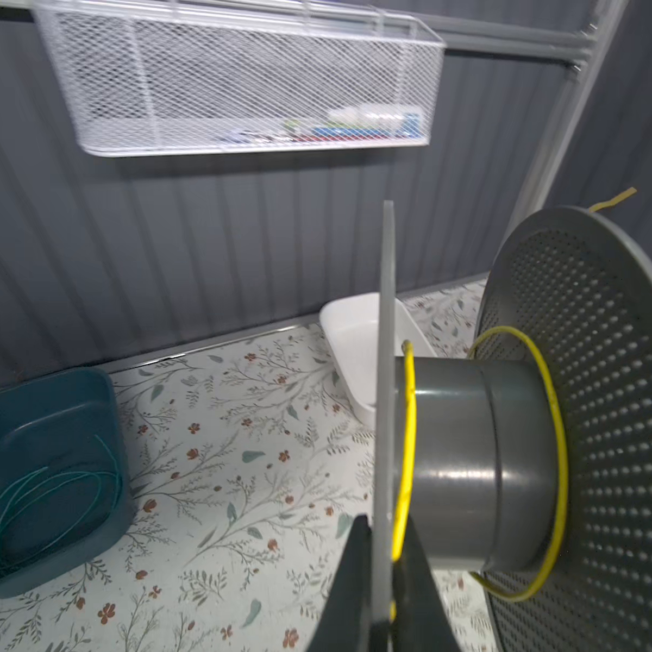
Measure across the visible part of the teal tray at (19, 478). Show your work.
True size ≈ 24.5 cm
Opposite edges: (3, 389), (40, 584)
Size in the image = √((40 − 3)² + (584 − 389)²) = 198 px
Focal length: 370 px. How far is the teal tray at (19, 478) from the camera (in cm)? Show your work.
Distance from the camera = focal length × true size ÷ size in the image = 370 × 24.5 ÷ 198 = 45.8 cm
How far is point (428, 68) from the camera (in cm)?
44.3
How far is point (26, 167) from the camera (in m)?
0.428
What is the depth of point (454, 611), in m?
0.429
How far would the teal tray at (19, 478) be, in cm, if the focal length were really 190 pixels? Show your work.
Distance from the camera = focal length × true size ÷ size in the image = 190 × 24.5 ÷ 198 = 23.5 cm
